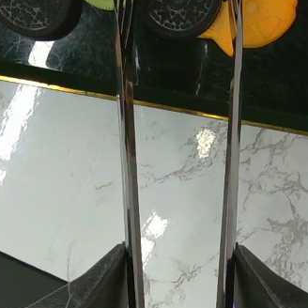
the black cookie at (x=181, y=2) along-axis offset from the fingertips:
0.13 metres
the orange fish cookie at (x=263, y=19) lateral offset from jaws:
Right by 0.05 metres
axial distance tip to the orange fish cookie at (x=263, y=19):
0.13 metres
